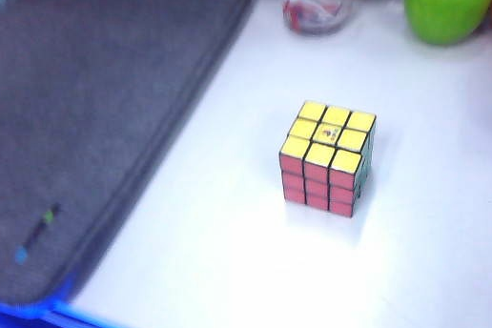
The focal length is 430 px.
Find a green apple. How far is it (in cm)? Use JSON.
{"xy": [444, 11], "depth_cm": 39.2}
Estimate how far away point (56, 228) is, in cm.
32.3
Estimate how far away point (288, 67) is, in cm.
44.4
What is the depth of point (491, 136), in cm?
37.1
